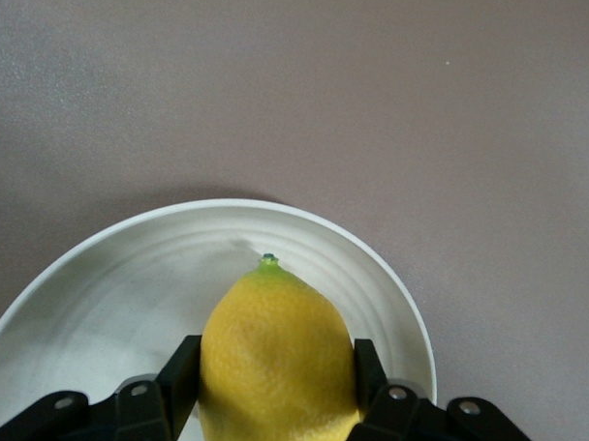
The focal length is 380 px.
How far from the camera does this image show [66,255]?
5.41 inches

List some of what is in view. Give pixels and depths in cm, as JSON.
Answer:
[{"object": "yellow lemon", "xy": [276, 366], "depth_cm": 12.6}, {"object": "beige-cream plate", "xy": [115, 277], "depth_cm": 15.6}]

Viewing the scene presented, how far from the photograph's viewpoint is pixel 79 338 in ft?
0.512

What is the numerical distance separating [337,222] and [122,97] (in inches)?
4.51

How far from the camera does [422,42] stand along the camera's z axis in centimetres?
19.6

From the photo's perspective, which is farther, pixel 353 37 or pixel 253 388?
pixel 353 37

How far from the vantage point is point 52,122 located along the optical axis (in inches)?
6.27

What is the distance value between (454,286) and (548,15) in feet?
0.546

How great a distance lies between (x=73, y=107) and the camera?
161mm

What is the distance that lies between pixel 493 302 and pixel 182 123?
7.74 inches

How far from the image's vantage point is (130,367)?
0.164 m

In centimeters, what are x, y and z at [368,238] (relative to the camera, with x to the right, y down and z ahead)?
(3.9, 0.9, 19.6)

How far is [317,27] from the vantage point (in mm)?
183

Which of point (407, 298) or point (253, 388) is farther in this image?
point (407, 298)

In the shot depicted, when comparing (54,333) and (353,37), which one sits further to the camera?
(353,37)

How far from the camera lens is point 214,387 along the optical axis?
0.132m

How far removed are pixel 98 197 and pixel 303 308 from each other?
0.102 meters

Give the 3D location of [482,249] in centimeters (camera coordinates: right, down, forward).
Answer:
(10.8, 1.6, 21.3)
